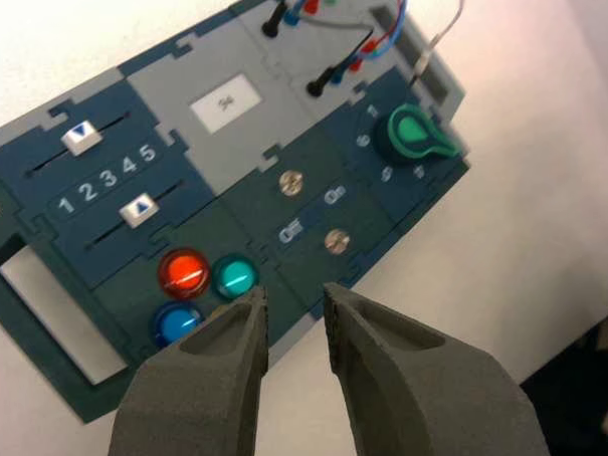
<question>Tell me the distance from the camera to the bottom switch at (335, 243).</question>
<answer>~32.3 cm</answer>
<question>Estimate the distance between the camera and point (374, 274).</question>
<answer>~43.5 cm</answer>
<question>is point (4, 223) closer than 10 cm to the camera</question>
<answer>no</answer>
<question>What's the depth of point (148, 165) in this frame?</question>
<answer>~27.8 cm</answer>
